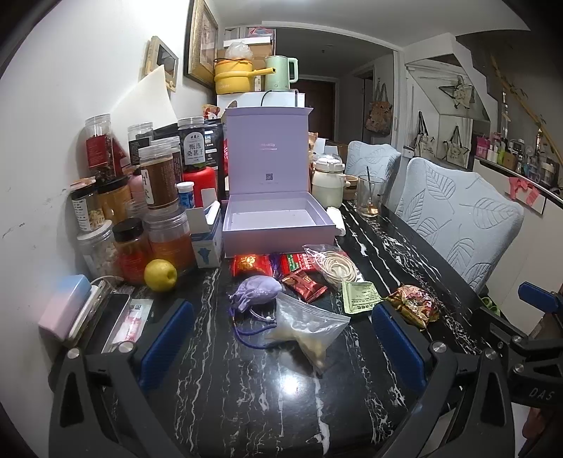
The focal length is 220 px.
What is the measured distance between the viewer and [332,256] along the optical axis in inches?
15.05

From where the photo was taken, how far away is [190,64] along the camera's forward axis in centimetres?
63.7

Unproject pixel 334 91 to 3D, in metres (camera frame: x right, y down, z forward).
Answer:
(1.003, -2.727, 3.270)

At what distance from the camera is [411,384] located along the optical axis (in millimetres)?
57

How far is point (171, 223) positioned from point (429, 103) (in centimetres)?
258.8

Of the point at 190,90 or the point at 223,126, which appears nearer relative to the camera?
the point at 223,126

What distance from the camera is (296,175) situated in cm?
57.8

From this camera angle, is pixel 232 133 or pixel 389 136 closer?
pixel 232 133

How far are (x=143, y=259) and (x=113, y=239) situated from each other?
6.6 cm

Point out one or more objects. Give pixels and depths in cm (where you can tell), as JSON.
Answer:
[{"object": "dark-labelled plastic jar", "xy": [192, 146], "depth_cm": 38.6}, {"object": "black white-veined marble tabletop", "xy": [246, 395], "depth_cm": 18.4}, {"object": "lilac drawstring cloth pouch", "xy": [255, 292], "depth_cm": 28.8}, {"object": "open lilac cardboard gift box", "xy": [276, 226]}]

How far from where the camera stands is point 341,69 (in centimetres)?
252.1

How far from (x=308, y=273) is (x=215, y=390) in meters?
0.25

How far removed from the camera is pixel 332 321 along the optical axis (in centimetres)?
21.9

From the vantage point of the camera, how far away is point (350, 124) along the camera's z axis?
3176mm

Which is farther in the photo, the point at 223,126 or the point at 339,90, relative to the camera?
the point at 339,90

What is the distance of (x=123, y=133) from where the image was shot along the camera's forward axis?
0.35 meters

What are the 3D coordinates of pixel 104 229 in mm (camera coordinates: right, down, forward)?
(-308, -15, 286)

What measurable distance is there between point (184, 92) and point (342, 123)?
133.40 inches
